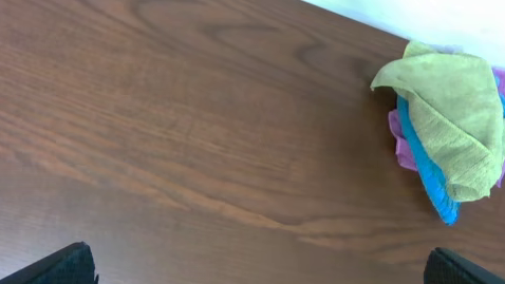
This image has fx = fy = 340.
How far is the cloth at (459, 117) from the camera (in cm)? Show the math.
Real span ≈ 23.4 cm
Opposite edges: (408, 45), (500, 174)
Apparent span = √((500 − 408)² + (174 − 45)²) = 158 px
Distance from the camera = focal length × real span ÷ apparent span = 340 × 23.4 ÷ 158 = 50.4 cm
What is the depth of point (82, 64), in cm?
43.2
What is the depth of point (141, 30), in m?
0.461
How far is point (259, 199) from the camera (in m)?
0.436
